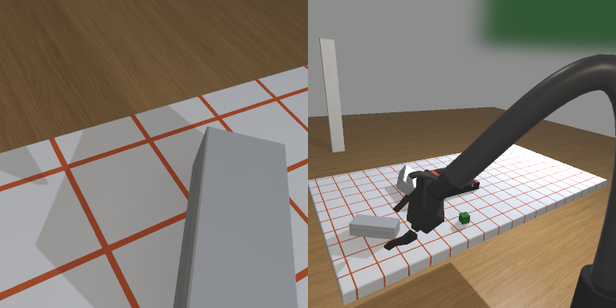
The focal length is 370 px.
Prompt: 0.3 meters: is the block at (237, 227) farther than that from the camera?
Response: No.

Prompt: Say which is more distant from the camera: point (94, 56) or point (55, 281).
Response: Point (94, 56).

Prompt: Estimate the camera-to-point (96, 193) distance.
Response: 0.19 meters.

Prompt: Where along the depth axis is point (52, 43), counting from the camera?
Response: 1.37 meters.

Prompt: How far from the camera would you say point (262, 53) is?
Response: 1.54 meters.

